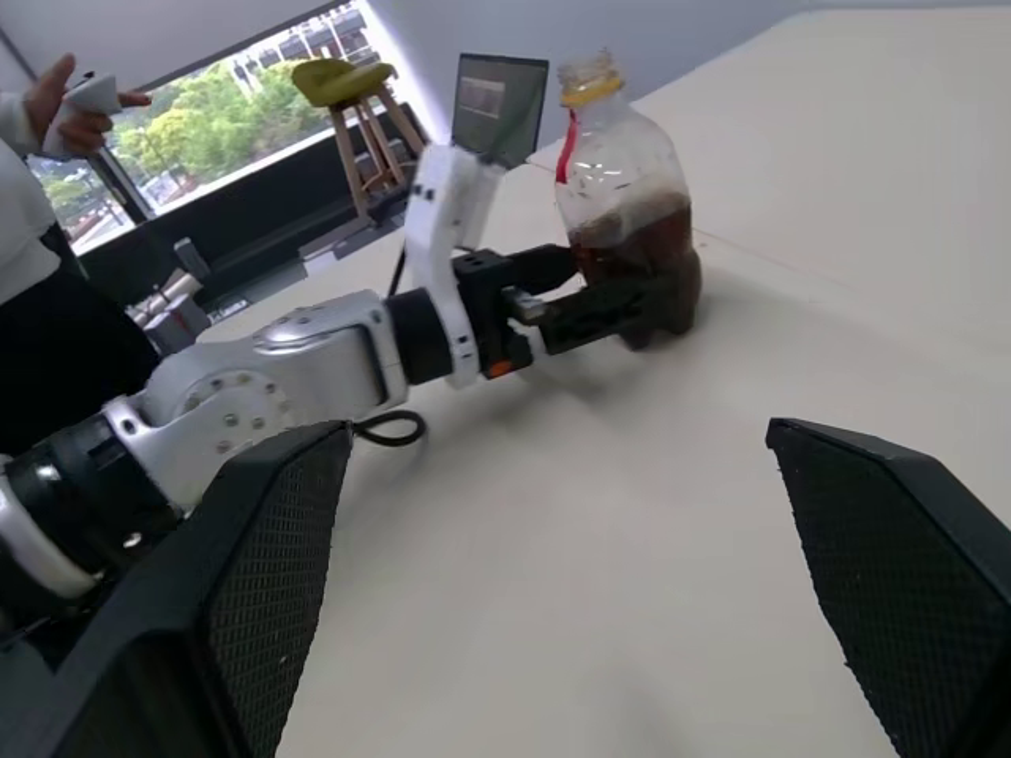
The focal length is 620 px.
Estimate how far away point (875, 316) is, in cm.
31.5
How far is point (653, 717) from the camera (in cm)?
20.8
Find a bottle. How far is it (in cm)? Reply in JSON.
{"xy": [620, 180], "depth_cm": 30.6}
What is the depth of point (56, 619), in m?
0.26
